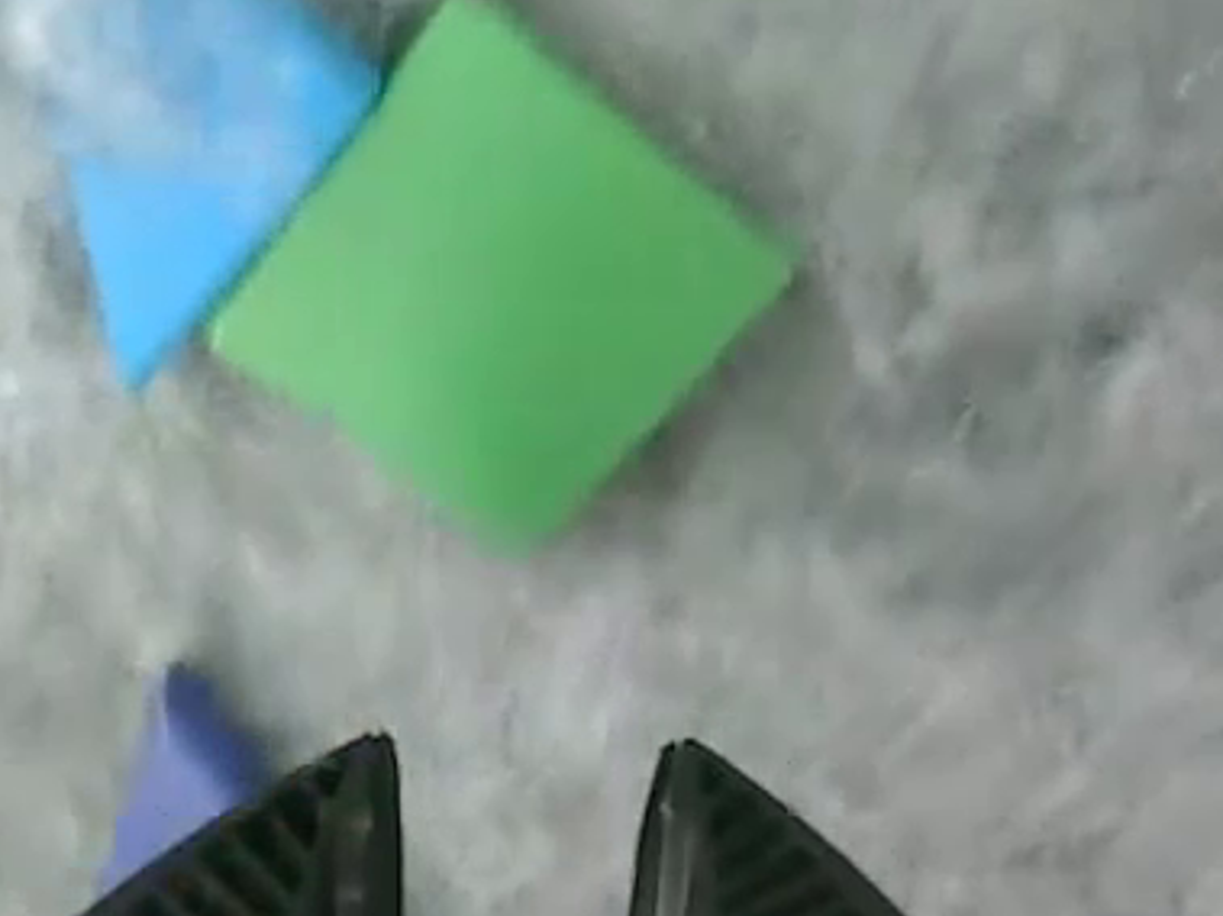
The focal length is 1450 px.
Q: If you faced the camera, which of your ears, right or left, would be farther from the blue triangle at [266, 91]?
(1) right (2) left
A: (2)
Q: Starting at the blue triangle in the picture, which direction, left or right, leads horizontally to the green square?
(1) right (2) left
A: (1)
